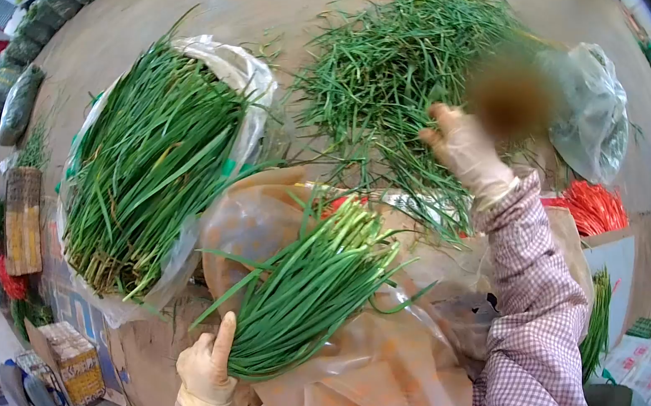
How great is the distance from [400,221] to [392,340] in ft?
1.447

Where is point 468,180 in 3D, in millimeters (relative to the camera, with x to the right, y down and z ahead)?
(167, -27, 265)

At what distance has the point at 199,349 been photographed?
0.831 ft

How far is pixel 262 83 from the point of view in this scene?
1.374 feet

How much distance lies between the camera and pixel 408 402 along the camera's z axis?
0.174 m

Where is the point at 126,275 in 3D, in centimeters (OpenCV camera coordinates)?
(-35.2, 12.5, 33.8)

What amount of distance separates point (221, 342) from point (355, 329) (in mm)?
159

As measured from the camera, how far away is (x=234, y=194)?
28.8 cm

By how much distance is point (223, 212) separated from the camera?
27.5 cm

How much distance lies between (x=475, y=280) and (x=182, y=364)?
20.73 inches

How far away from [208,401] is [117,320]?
0.855ft

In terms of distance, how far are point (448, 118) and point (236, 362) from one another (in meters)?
0.406

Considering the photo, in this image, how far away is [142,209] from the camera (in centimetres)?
31.7

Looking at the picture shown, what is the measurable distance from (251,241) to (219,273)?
0.056m

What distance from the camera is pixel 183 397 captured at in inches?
9.18

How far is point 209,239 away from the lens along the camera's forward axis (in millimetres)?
266

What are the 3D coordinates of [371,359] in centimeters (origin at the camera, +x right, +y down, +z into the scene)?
(5.3, 17.6, 24.6)

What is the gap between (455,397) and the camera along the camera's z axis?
16.5cm
